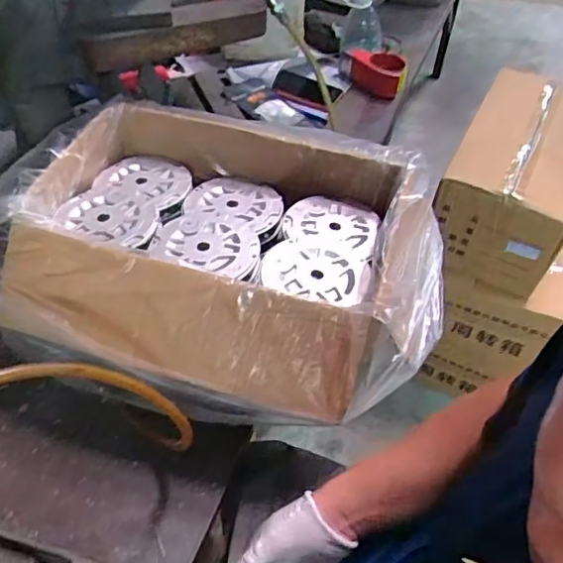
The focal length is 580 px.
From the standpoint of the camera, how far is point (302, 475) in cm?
71.9

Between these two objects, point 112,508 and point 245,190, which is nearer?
point 112,508

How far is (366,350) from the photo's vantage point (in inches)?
23.13

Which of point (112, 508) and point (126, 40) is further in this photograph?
point (126, 40)

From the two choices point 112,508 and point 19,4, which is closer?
point 112,508

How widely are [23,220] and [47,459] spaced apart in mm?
283

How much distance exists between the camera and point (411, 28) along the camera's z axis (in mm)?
1582

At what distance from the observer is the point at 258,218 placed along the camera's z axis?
77.2 centimetres

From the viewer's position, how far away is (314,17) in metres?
1.512

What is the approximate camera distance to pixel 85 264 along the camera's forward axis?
2.127ft

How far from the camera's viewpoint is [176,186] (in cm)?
80.7

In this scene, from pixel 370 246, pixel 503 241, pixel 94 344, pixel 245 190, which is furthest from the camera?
pixel 503 241

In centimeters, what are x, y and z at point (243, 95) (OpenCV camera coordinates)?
(-7.1, -34.4, 106.6)

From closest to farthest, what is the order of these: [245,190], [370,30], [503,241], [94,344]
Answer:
[94,344], [245,190], [503,241], [370,30]

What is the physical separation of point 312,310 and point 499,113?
81.1 centimetres

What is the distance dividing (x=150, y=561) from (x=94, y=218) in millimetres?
417

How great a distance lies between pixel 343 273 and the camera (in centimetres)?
69.0

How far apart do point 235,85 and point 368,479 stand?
79.9 cm

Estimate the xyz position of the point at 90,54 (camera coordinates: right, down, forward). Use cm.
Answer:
(-25.3, -30.2, 76.3)

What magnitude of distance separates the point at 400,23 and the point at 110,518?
1.409 metres

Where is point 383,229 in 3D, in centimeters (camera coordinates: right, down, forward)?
(12.0, -6.1, 67.7)

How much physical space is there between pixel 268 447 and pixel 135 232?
0.329 metres

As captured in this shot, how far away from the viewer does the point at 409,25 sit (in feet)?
5.160
